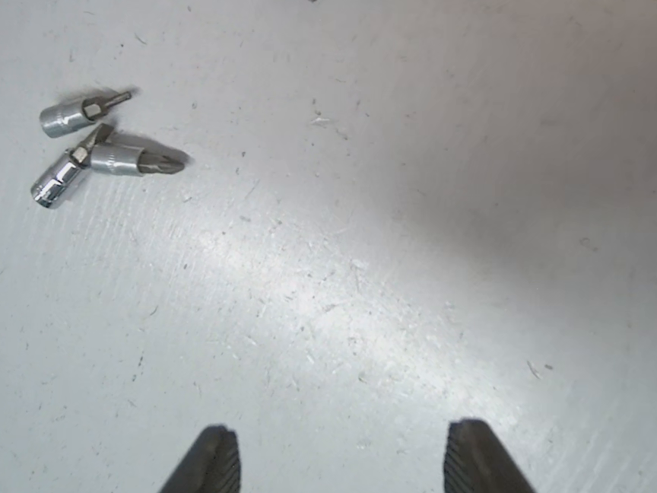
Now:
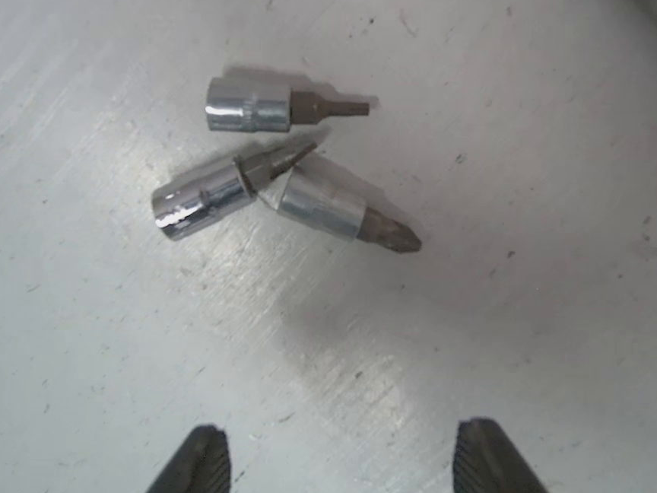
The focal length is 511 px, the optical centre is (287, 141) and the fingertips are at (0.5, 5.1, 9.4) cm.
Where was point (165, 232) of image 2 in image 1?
[44, 205]
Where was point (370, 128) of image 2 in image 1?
[141, 105]
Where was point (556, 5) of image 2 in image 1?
out of view
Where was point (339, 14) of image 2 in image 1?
[105, 48]
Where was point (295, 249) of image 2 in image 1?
[118, 193]
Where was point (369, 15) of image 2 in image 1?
[120, 42]
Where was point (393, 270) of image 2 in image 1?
[180, 188]
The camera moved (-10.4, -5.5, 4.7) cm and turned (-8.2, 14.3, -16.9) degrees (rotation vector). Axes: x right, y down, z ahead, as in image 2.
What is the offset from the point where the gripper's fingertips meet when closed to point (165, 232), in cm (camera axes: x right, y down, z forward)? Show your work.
In image 1: (44, 205)
Lens distortion: small
Without the rotation = (44, 205) rotated by (8.2, -14.3, 16.9) degrees = (-136, 30)
Disparity in x = -136 - 165 = -301 px
Pixels from centre = -136 - 287 = -423 px
Depth = (focal length * move right - pixels from centre * move ahead) / disparity = (511 * (-10.4) - (-423) * 4.7) / (-301) = (-5314.4 - (-1988.1)) / (-301) = -3326.3 / (-301) = 11.1 cm
Right of the camera ≈ -2.6 cm
Down from the camera ≈ 1.8 cm
Offset = (right, down, depth) - fingertips = (-2.6, 1.8, 11.1) - (0.5, 5.1, 9.4) = (-3.1, -3.3, 1.7) cm
Between the fingers? no
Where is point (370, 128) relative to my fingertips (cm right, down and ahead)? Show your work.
In image 1: (141, 105)
Lens distortion: small
Without the rotation = (141, 105) rotated by (8.2, -14.3, 16.9) degrees = (16, -45)
Disparity in x = 16 - 370 = -354 px
Pixels from centre = 16 - 287 = -271 px
Depth = (focal length * move right - pixels from centre * move ahead) / disparity = (511 * (-10.4) - (-271) * 4.7) / (-354) = (-5314.4 - (-1273.7)) / (-354) = -4040.7 / (-354) = 11.4 cm
Right of the camera = (x - centre x) * depth / focal length = (370 - 287) * 11.4 / 511 = 1.9 cm
Down from the camera = (y - centre y) * depth / focal length = (128 - 141) * 11.4 / 511 = -0.3 cm
Offset = (right, down, depth) - fingertips = (1.9, -0.3, 11.4) - (0.5, 5.1, 9.4) = (1.4, -5.4, 2.0) cm
Between the fingers? no
